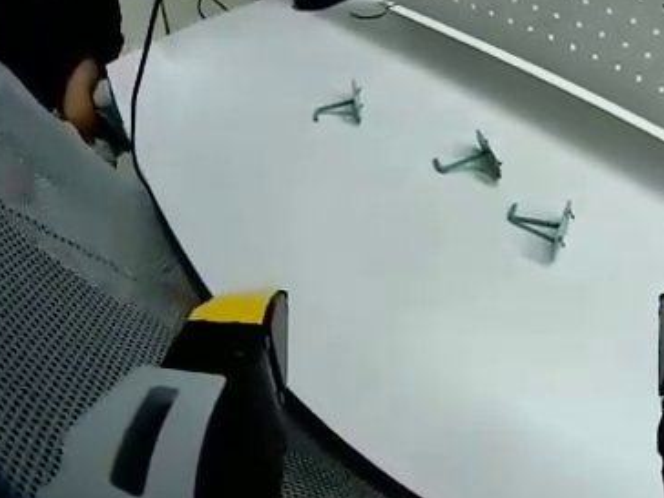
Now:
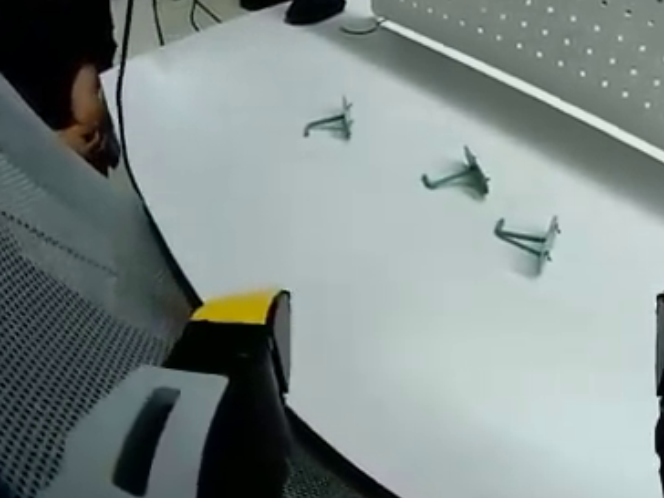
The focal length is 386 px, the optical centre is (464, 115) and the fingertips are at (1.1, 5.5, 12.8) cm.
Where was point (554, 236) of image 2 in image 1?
[567, 221]
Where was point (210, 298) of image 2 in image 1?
[216, 291]
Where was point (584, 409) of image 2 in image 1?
[596, 400]
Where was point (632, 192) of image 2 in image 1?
[646, 177]
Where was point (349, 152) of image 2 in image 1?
[359, 136]
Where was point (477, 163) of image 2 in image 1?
[489, 147]
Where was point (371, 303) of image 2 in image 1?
[380, 291]
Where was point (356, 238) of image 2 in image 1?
[366, 224]
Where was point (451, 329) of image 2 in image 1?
[462, 317]
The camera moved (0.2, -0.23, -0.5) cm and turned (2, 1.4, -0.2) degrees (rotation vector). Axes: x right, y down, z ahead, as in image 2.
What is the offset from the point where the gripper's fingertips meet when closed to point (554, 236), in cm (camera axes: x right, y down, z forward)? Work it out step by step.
In image 1: (567, 221)
Lens distortion: small
With the camera's turn undone = (567, 221) rotated by (-2, -1.4, 0.2) degrees = (558, 235)
Parallax in x = 558 − 554 = 4 px, too small to triangulate
Depth ≈ 25.9 cm
Right of the camera ≈ 6.3 cm
Down from the camera ≈ 8.6 cm
From the fingertips = (right, down, depth) − fingertips = (6.3, 8.6, 25.9) − (1.1, 5.5, 12.8) = (5.2, 3.1, 13.1) cm
Would closing now pinch that exact spot? no
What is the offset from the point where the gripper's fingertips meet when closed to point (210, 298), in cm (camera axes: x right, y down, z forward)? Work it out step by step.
In image 1: (216, 291)
Lens distortion: too large to triangulate
Depth ≈ 17.9 cm
Right of the camera ≈ -15.6 cm
Down from the camera ≈ 11.2 cm
From the fingertips = (right, down, depth) − fingertips = (-15.6, 11.2, 17.9) − (1.1, 5.5, 12.8) = (-16.7, 5.7, 5.1) cm
Would closing now pinch that exact spot? no
